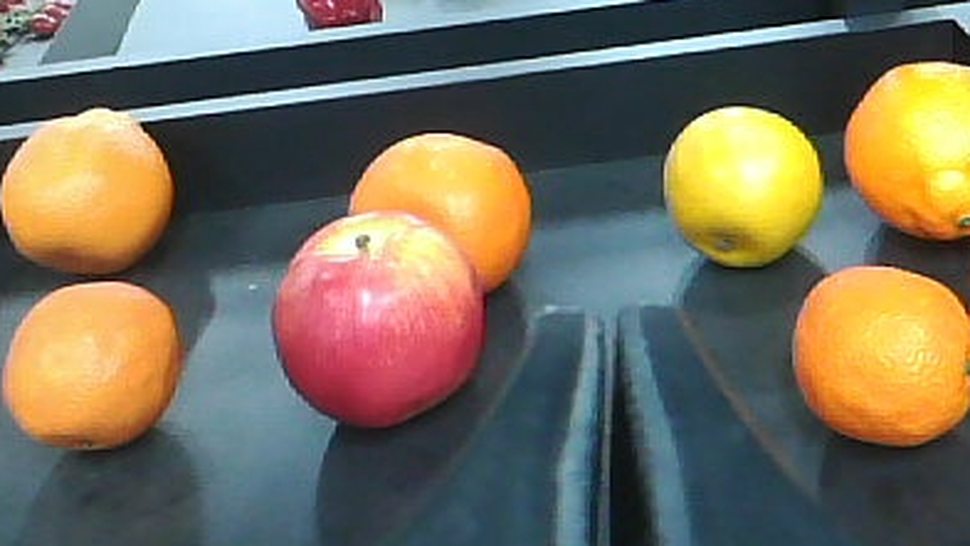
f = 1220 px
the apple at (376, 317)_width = 9.3 cm
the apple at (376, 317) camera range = 52.9 cm
